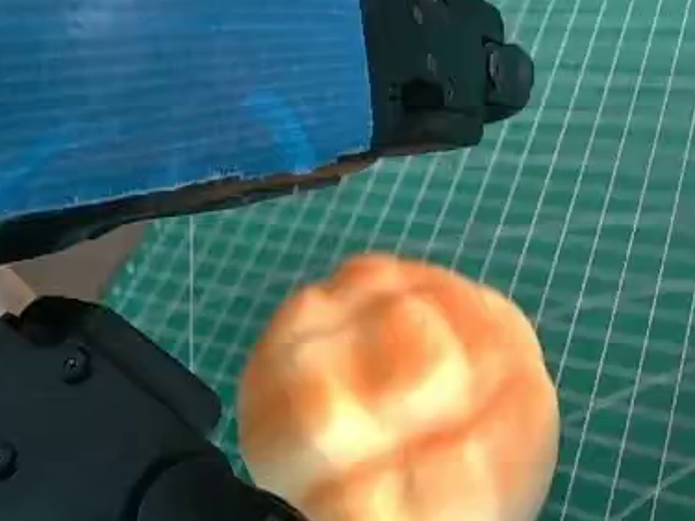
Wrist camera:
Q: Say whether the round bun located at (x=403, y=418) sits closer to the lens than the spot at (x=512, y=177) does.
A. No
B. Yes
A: B
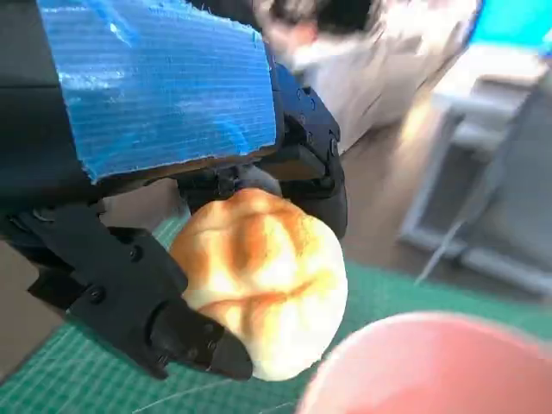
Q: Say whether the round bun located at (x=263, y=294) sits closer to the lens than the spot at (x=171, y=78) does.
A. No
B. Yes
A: A
